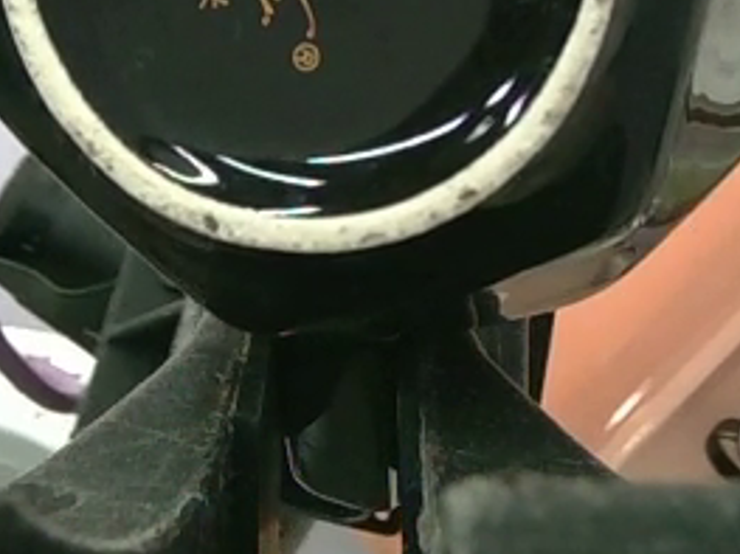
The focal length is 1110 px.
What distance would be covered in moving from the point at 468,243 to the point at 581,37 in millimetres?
20

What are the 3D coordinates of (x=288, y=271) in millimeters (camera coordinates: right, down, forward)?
(-7, -1, 95)

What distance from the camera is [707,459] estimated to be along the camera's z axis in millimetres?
628

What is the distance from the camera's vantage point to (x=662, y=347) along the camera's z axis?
61.7 centimetres

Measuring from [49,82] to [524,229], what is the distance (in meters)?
0.042

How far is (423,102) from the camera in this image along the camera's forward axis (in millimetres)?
94

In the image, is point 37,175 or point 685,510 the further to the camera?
point 37,175

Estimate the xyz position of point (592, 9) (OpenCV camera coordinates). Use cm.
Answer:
(1.7, -2.1, 8.4)

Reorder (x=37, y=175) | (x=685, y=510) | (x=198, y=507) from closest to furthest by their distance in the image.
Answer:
1. (x=685, y=510)
2. (x=198, y=507)
3. (x=37, y=175)

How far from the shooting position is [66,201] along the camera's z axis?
1.019ft

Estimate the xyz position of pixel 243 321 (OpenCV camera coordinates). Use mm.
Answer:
(-11, 4, 102)

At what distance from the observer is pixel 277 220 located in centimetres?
9.2

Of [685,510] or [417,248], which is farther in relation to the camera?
[417,248]

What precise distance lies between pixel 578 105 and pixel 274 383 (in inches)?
1.49

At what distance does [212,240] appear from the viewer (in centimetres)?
9.3

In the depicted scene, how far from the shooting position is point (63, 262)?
12.23 inches

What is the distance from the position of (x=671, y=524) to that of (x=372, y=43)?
2.63 inches

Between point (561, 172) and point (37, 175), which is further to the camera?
point (37, 175)

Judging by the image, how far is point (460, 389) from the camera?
0.328 ft

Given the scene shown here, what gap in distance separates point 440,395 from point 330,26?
0.110 ft

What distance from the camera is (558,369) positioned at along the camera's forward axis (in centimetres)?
60.9

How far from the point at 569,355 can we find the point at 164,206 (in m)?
0.534

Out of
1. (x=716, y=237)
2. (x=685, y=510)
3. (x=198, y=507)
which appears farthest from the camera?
(x=716, y=237)
